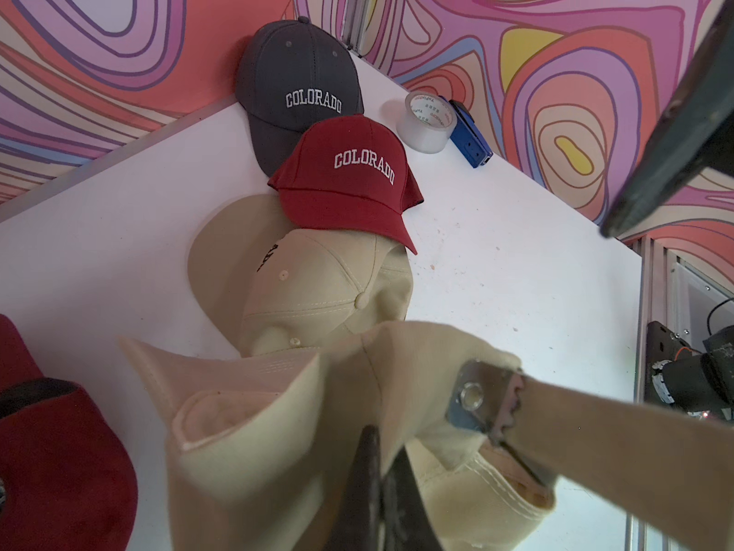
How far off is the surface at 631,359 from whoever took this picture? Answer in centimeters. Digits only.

43.9

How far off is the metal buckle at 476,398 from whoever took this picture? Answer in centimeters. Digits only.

9.8

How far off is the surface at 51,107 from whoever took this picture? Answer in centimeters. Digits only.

33.6

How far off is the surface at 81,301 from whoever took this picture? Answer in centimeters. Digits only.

30.4

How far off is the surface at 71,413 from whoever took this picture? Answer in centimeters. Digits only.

20.2

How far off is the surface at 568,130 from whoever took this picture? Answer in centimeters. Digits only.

56.6

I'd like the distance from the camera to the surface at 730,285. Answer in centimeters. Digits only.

57.4

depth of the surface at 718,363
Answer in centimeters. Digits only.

35.1

